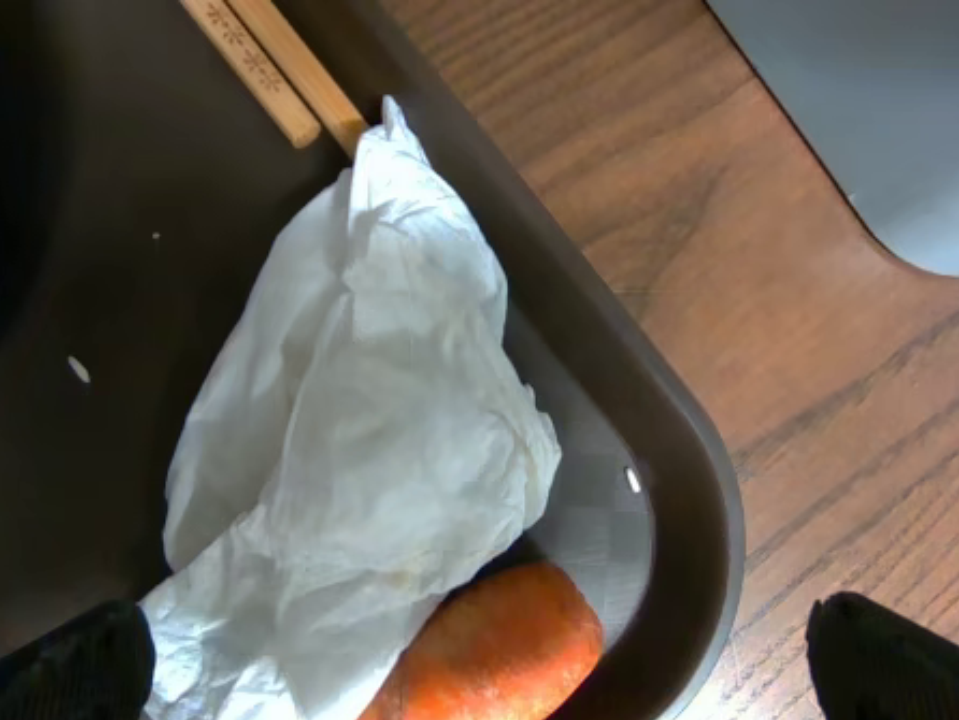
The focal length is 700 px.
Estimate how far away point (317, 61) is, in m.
0.154
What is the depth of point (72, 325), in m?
0.146
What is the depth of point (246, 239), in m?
0.152
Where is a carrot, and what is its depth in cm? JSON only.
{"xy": [482, 656], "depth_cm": 12.7}
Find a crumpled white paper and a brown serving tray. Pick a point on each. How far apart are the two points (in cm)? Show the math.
Crumpled white paper: pixel (349, 452), depth: about 12.5 cm
Brown serving tray: pixel (661, 463), depth: about 15.7 cm
Offset in the image plane: about 6.4 cm
Depth offset = 15.7 - 12.5 = 3.2 cm
Straight-line distance = sqrt(offset in the image plane^2 + depth offset^2) = sqrt(6.4^2 + 3.2^2) = 7.2 cm
